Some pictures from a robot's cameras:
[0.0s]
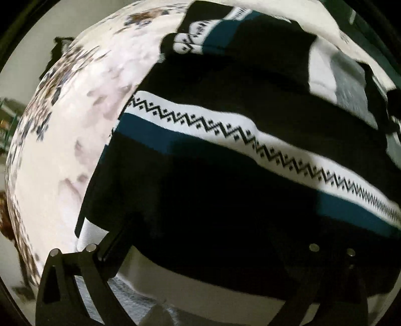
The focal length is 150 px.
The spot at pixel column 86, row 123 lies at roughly 135 millimeters from the camera.
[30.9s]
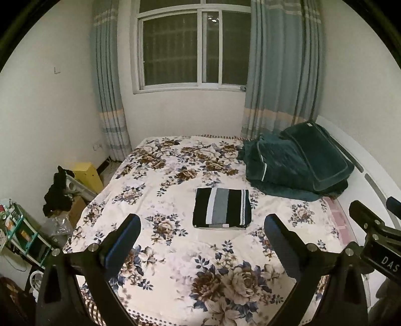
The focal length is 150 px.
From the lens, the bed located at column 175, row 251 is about 624 millimeters away.
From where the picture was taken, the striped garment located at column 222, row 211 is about 760 millimeters away.
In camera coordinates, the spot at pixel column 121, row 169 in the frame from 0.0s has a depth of 108 millimeters.
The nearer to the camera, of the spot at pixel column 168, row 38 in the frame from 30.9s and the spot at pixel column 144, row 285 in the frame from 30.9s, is the spot at pixel column 144, row 285 in the frame from 30.9s.
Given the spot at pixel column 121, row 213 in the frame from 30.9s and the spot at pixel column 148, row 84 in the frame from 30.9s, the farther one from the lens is the spot at pixel column 148, row 84 in the frame from 30.9s.
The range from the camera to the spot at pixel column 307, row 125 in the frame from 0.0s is 101 millimeters.
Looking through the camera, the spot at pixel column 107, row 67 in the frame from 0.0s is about 162 millimeters away.
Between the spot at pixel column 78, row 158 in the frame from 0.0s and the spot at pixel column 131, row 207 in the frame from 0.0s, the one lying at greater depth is the spot at pixel column 78, row 158 in the frame from 0.0s.
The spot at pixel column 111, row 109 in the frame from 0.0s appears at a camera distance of 136 millimeters.
